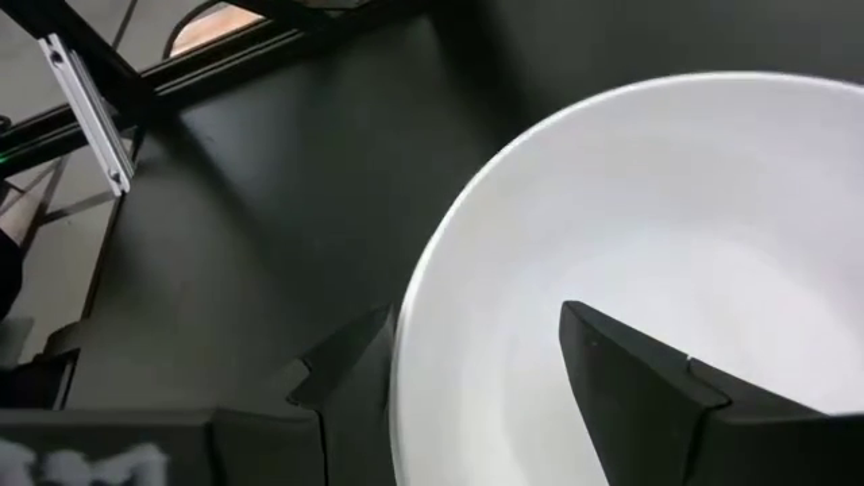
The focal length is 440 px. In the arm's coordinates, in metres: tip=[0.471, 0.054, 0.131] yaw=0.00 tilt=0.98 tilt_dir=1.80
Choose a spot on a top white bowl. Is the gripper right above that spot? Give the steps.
Top white bowl: at (648, 203)
Spot straight below the gripper: (491, 345)
Error right in the image ≈ 0.051 m
Error up in the image ≈ 0.040 m
Image right, in the arm's axes = (cos(yaw), sin(yaw)) = (cos(0.00), sin(0.00)) = (1.000, 0.000)
Image up, in the arm's axes = (-sin(yaw), cos(yaw)) = (0.000, 1.000)
Move = error right × image right + error up × image up = 0.051 × (1.000, 0.000) + 0.040 × (0.000, 1.000) = (0.051, 0.040) m
Target = tip + move = (0.471, 0.054) + (0.051, 0.040) = (0.522, 0.094) m
Distance to move = √(0.051² + 0.040²) = 0.065 m
Lined up (within 0.02 m)? 0.065 ≥ 0.02, so no
